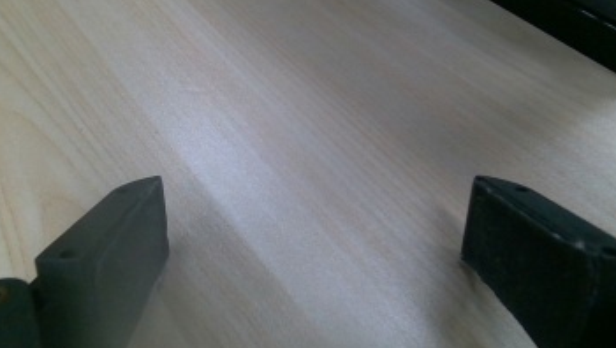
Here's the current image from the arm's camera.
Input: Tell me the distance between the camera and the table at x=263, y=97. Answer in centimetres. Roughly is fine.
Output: 13
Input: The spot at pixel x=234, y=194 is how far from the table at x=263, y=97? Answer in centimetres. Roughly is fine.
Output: 4
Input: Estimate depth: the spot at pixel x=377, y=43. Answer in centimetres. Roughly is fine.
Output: 14
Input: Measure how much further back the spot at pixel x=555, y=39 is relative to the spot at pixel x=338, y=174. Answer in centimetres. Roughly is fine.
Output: 3
